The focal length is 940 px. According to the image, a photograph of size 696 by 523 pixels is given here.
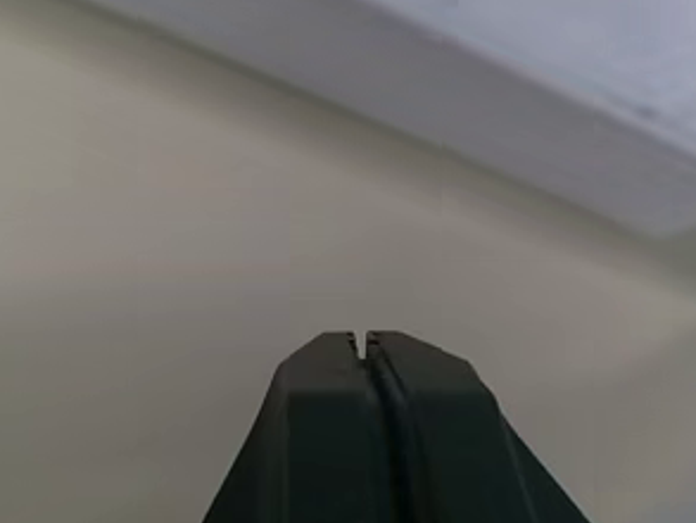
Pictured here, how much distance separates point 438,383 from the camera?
7.8 centimetres

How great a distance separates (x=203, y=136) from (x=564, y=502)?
0.064m

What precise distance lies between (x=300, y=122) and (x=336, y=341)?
0.038 m

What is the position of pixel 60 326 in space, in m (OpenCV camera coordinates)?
(-0.031, 0.007, 0.098)

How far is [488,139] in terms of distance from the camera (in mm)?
137

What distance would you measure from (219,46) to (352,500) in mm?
68

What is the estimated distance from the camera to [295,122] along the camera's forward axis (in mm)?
121

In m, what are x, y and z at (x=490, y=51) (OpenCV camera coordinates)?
(0.021, -0.031, 0.140)

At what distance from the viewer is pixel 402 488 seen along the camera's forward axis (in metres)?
0.070

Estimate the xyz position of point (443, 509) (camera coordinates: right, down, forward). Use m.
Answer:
(0.007, 0.017, 0.066)

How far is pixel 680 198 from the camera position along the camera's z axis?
15.6 cm

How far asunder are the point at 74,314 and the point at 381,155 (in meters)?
0.048

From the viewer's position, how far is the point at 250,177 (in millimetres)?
116

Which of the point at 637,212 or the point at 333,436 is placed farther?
the point at 637,212

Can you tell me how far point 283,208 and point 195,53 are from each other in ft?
0.071

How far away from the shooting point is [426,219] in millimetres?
129

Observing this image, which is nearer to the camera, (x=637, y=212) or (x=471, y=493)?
(x=471, y=493)

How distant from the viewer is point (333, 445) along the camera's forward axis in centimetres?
7.1

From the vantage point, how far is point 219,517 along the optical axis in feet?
0.225
